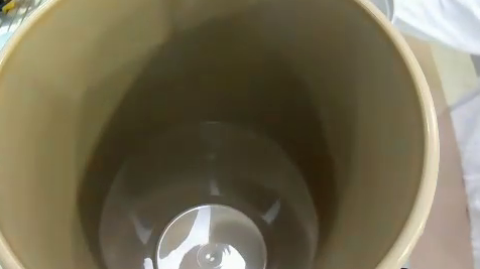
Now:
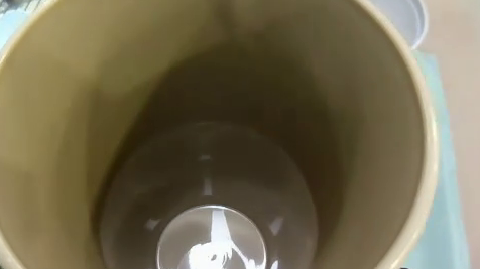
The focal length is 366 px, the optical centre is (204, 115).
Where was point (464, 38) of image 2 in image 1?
[422, 68]
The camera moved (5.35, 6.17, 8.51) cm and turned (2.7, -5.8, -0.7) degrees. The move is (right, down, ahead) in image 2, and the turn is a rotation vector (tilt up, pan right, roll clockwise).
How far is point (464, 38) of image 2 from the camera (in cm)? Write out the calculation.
Same point in image 1: (422, 68)
Lens distortion: too large to triangulate
Depth ≈ 43.2 cm
